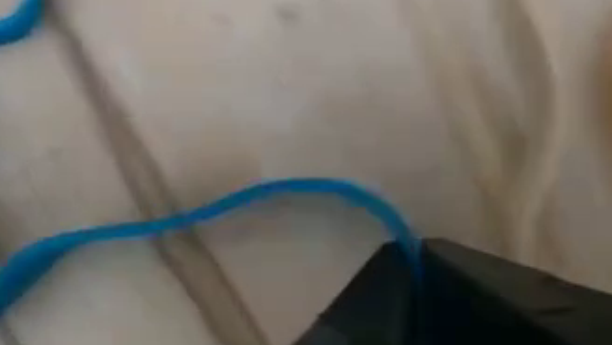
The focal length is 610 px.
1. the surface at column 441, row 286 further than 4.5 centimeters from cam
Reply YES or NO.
YES
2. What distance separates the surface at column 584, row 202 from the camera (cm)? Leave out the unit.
9.8
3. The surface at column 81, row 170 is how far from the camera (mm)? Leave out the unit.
115
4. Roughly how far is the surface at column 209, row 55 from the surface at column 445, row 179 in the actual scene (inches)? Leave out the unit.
1.9
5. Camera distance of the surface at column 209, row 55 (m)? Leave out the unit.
0.110
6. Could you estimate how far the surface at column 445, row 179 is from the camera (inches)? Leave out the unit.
4.1
